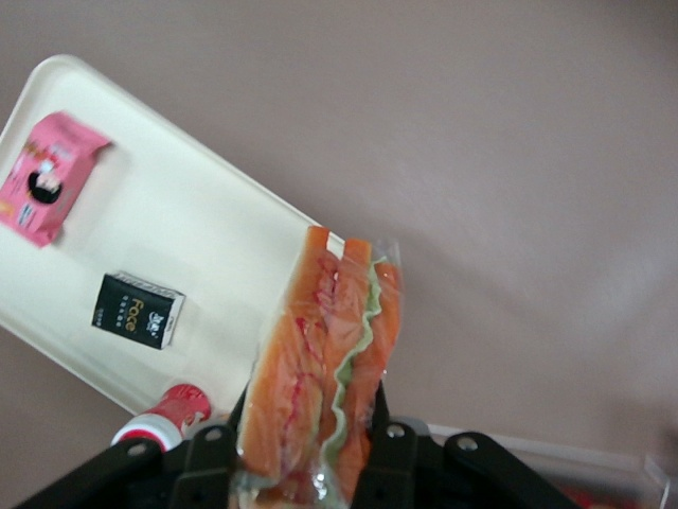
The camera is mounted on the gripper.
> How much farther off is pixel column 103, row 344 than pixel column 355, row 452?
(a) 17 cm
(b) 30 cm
b
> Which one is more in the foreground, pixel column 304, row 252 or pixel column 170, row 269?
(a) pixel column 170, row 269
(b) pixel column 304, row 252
b
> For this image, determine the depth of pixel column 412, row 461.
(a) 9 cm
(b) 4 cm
a
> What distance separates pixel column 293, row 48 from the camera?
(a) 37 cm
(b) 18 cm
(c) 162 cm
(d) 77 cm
a
